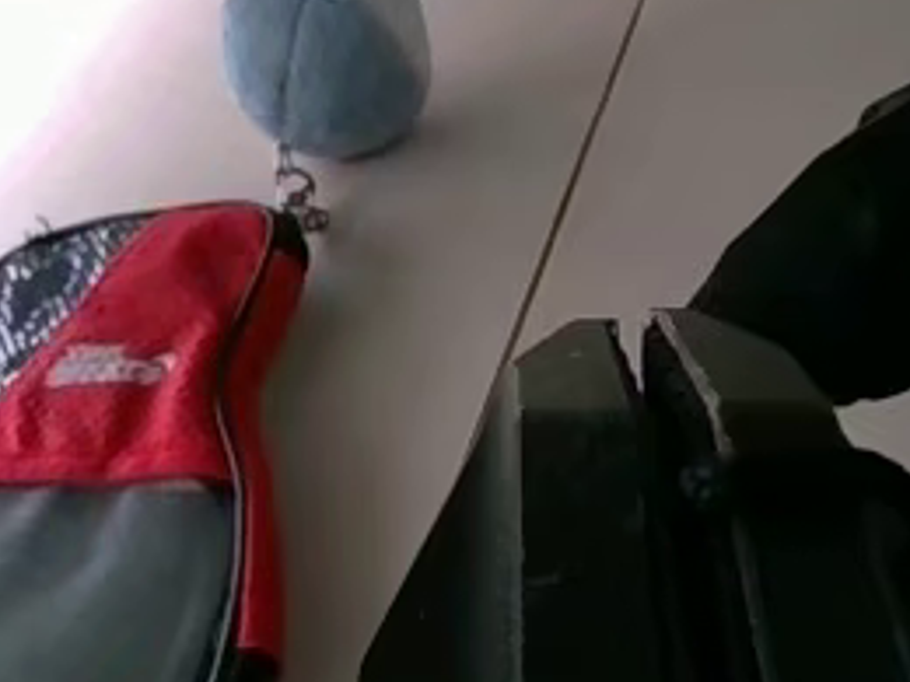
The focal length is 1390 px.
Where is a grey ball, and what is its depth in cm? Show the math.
Position in the image: (323, 33)
Opposite edges: (222, 36), (428, 36)
Span in pixels = 428 − 222 = 206 px
Physical span ≈ 6.6 cm
Distance from the camera = focal length × physical span ÷ span in pixels = 1390 × 6.6 ÷ 206 = 44.5 cm
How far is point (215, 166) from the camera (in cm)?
47.9
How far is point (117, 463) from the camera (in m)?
0.34
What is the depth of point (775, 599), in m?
0.06
